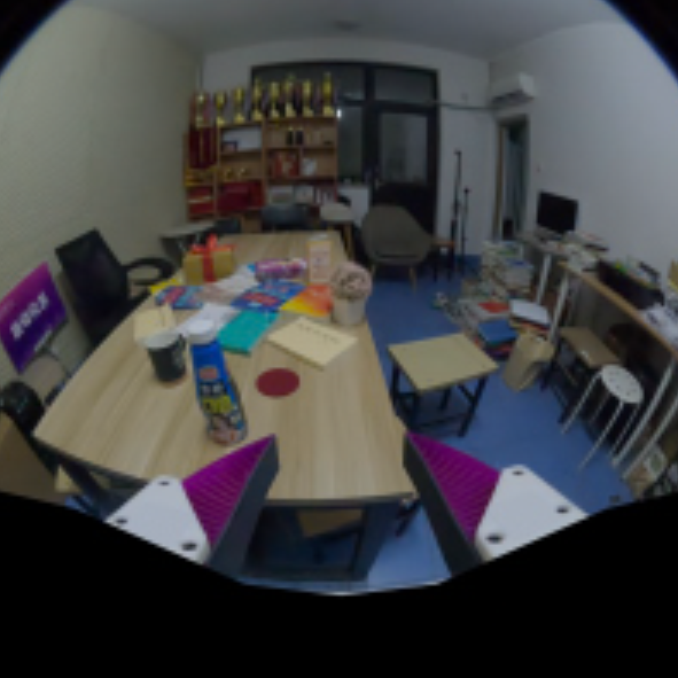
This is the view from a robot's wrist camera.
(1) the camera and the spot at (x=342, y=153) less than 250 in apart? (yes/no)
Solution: Yes
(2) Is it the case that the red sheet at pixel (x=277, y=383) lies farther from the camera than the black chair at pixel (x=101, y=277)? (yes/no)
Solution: No
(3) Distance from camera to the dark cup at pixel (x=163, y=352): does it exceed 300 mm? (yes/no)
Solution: Yes
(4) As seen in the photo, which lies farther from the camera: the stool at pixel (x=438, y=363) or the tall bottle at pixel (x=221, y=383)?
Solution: The stool
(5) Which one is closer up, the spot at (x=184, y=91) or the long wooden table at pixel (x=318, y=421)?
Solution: The long wooden table at pixel (x=318, y=421)
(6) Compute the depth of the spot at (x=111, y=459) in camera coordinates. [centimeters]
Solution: Approximately 38.9 cm
